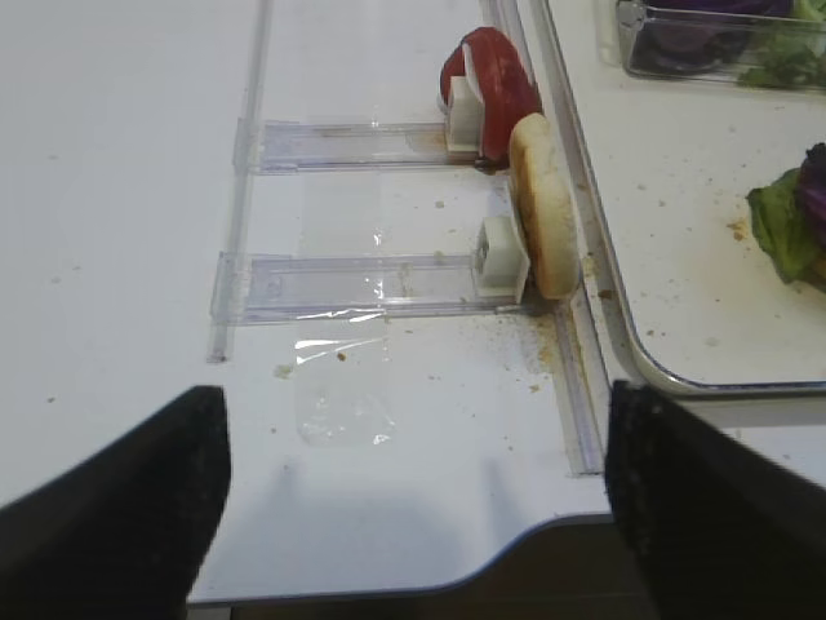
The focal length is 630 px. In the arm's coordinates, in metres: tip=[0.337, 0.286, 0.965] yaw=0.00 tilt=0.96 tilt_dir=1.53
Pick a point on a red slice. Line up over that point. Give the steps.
Red slice: at (509, 93)
Where the gripper would land: (394, 570)
Error right in the image ≈ 0.058 m
Error up in the image ≈ 0.223 m
Image right, in the arm's axes = (cos(yaw), sin(yaw)) = (cos(0.00), sin(0.00)) = (1.000, 0.000)
Image up, in the arm's axes = (-sin(yaw), cos(yaw)) = (0.000, 1.000)
Move = error right × image right + error up × image up = 0.058 × (1.000, 0.000) + 0.223 × (0.000, 1.000) = (0.058, 0.223) m
Goal = tip + move = (0.337, 0.286) + (0.058, 0.223) = (0.395, 0.509) m
Distance to move = √(0.058² + 0.223²) = 0.230 m
Lined up before the move (within 0.02 m)? 0.230 ≥ 0.02, so no
